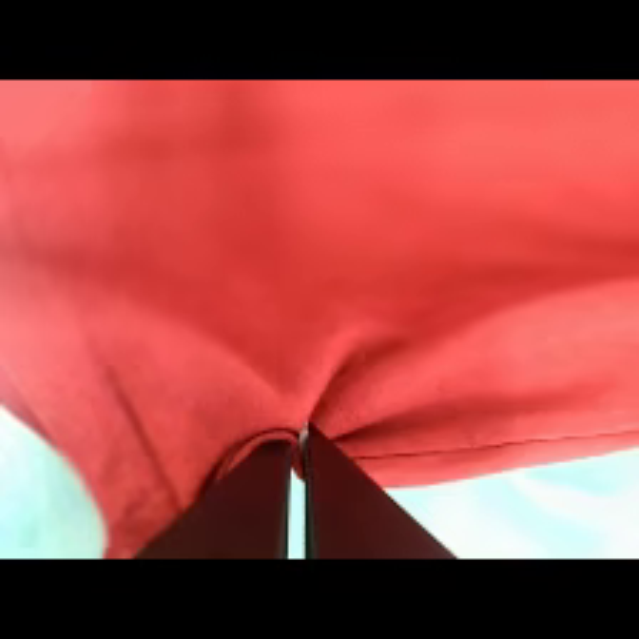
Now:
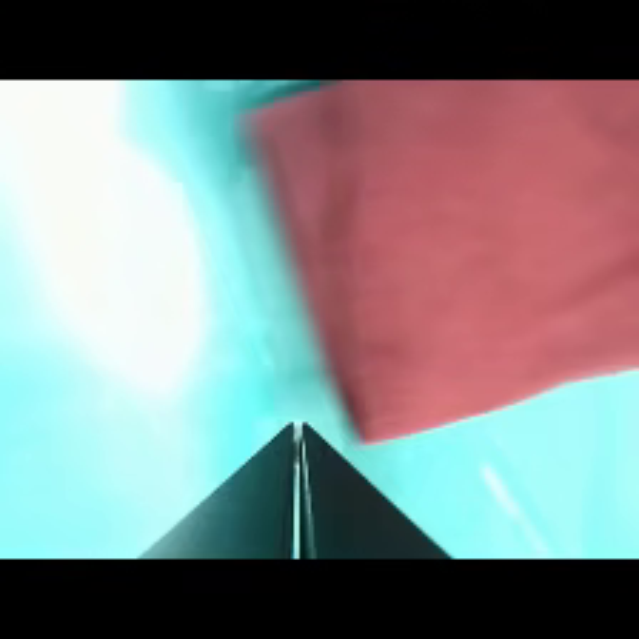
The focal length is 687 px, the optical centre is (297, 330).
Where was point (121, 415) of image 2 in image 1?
out of view
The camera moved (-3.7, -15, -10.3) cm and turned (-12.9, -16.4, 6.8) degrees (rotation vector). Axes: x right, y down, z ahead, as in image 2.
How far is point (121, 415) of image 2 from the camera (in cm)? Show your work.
In image 1: out of view, so can't triangulate
Depth by eye: about 31.5 cm
